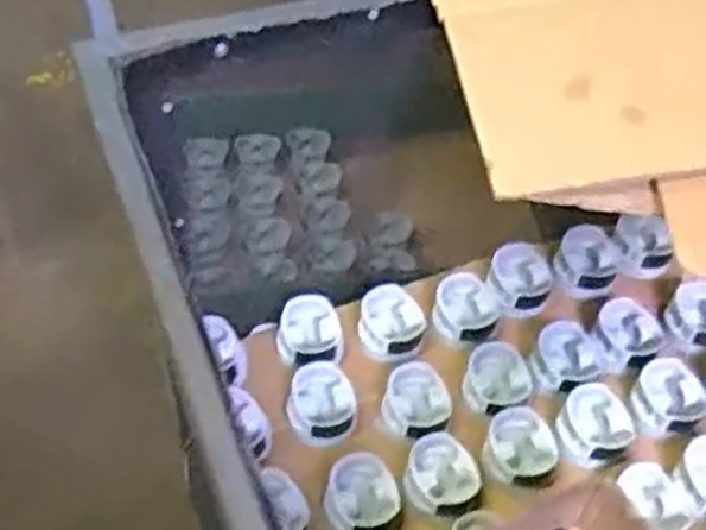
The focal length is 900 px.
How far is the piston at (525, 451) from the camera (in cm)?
93.3
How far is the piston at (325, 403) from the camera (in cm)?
95.4
